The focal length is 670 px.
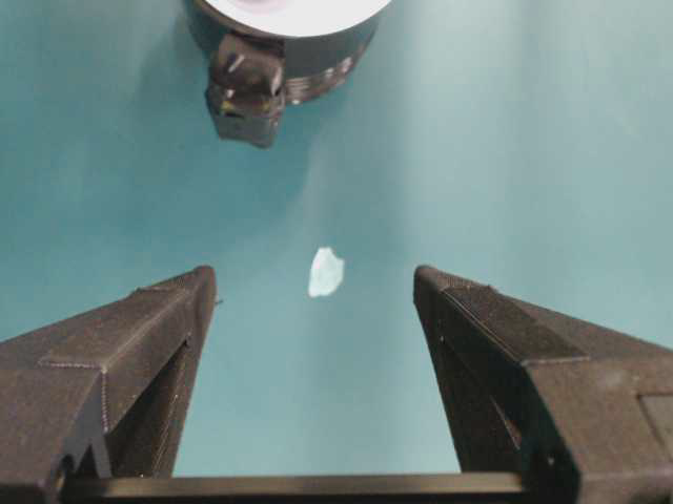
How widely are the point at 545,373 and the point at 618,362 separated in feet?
0.036

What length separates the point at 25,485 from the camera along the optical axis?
77 millimetres

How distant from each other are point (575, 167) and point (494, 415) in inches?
6.41

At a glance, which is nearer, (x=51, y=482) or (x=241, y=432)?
(x=51, y=482)

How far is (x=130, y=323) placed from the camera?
0.376 ft

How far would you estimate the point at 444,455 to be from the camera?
0.800 feet

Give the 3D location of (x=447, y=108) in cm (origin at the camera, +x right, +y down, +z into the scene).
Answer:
(4.8, -5.5, 26.3)

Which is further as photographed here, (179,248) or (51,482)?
(179,248)

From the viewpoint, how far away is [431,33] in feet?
0.877

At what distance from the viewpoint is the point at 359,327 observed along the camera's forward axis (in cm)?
24.9

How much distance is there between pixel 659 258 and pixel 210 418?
182 millimetres

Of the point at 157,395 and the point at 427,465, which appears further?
the point at 427,465

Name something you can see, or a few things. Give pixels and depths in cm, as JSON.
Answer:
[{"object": "black cup holder", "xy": [315, 62], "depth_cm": 22.1}]

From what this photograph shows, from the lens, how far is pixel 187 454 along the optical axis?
9.42 inches

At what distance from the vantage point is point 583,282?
10.09 inches

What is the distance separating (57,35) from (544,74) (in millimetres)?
192

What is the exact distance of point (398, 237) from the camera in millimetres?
255

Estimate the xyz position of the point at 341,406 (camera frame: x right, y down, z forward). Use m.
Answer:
(0.006, 0.058, 0.245)
